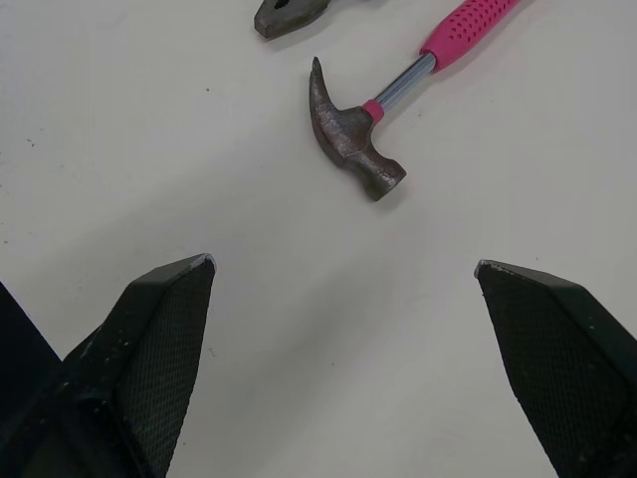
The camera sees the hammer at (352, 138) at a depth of 178 millimetres.
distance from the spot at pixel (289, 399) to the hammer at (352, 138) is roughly 117 millimetres
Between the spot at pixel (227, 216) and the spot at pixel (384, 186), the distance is 73 millimetres.
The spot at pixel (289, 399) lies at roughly 160 millimetres from the camera.
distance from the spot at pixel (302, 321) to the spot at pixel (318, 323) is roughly 7 millimetres
